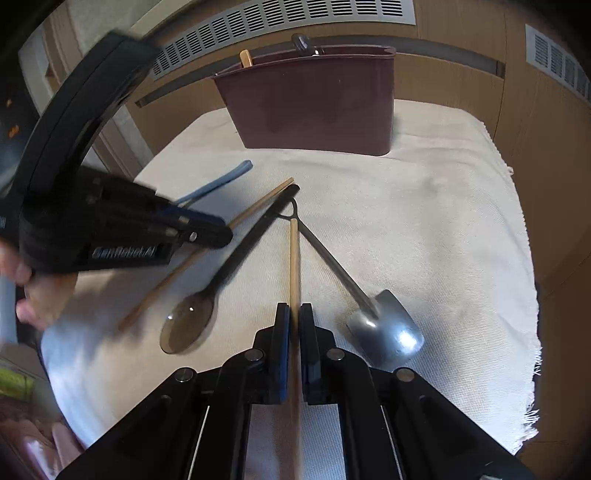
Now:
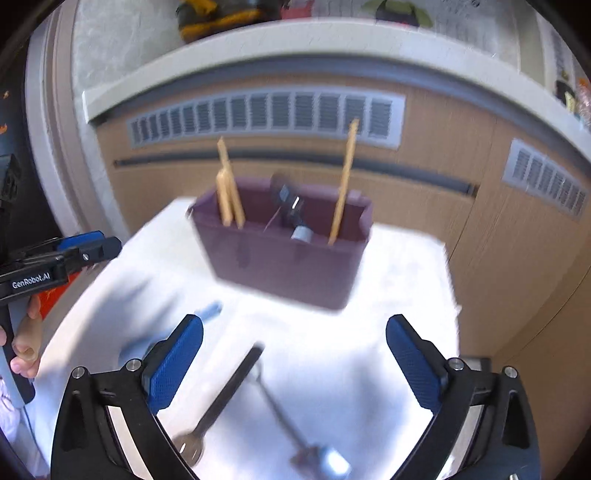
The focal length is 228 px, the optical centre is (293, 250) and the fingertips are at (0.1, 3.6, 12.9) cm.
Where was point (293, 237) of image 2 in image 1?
[316, 58]
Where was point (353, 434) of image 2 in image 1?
[419, 276]
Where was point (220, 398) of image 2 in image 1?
[246, 244]
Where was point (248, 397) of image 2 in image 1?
[282, 238]
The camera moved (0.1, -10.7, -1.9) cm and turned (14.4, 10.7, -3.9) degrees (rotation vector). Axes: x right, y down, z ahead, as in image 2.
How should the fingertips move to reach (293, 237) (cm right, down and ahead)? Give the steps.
Same point in image 1: (316, 58)
Lens distortion: too large to triangulate
Depth ≈ 19.3 cm
Right of the camera = (x − centre x) × depth / focal length = (293 − 293) × 19.3 / 228 = 0.0 cm
Down from the camera = (y − centre y) × depth / focal length = (237 − 250) × 19.3 / 228 = -1.1 cm
From the fingertips = (right, down, depth) − fingertips = (0.0, -1.1, 19.3) − (0.1, 3.6, 12.9) = (-0.1, -4.7, 6.4) cm
Between the fingers? no
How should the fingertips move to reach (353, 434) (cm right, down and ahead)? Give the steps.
Same point in image 1: (419, 276)
Lens distortion: too large to triangulate
Depth ≈ 14.7 cm
Right of the camera ≈ 5.2 cm
Down from the camera ≈ 16.1 cm
From the fingertips = (right, down, depth) − fingertips = (5.2, 16.1, 14.7) − (0.1, 3.6, 12.9) = (5.1, 12.5, 1.8) cm
Between the fingers? no
